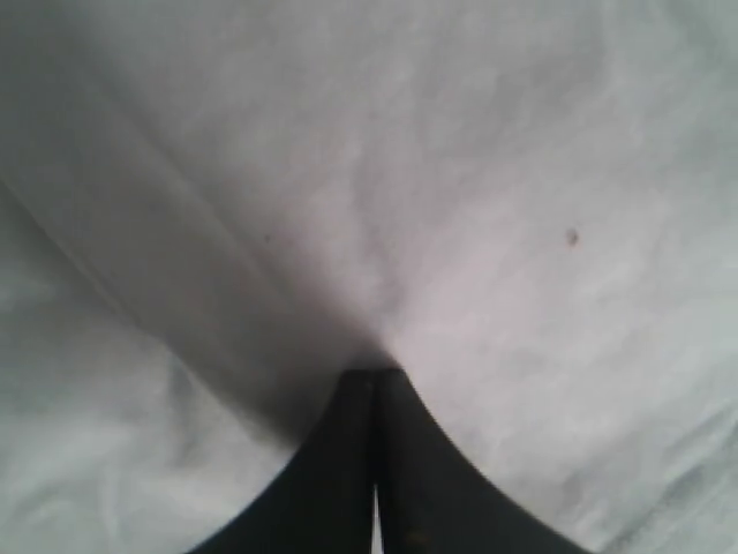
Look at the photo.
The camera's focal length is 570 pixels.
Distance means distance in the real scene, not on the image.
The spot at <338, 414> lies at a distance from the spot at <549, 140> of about 0.07 m.
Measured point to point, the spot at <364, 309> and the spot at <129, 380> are 0.05 m apart.
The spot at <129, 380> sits 0.12 m from the camera.
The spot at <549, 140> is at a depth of 0.12 m.
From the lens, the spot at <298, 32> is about 0.11 m away.
